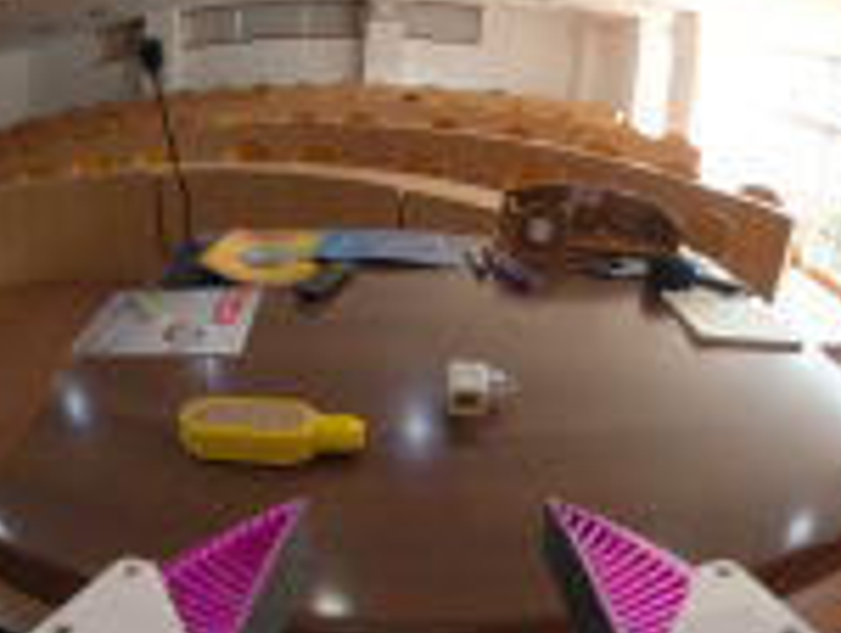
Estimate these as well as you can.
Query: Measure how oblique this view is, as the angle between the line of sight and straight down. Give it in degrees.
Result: approx. 63 deg
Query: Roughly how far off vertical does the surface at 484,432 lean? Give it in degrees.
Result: approx. 90 deg
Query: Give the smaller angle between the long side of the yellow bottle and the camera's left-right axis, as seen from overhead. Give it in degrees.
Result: approx. 5 deg
